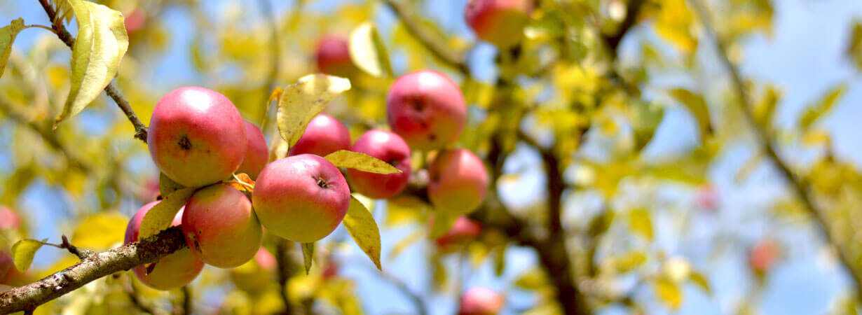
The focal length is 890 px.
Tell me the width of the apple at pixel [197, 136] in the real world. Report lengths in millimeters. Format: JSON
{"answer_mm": 54}

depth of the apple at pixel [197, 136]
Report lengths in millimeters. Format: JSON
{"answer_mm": 493}

